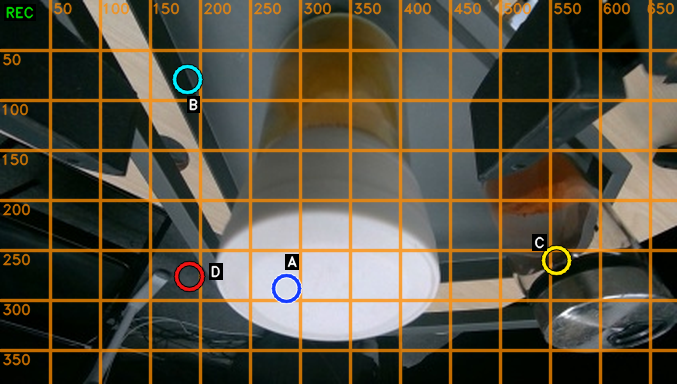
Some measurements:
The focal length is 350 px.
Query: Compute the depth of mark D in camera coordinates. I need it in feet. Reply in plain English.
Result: Measured from the camera, mark D is 6.6ft away.
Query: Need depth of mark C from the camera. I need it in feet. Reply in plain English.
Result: The range from the camera to mark C is 0.6ft.
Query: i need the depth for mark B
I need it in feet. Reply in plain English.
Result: Along the camera's viewing axis, mark B is 0.8ft out.
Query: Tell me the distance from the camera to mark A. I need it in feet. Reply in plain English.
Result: The distance between the camera and mark A comes out to 0.4ft.
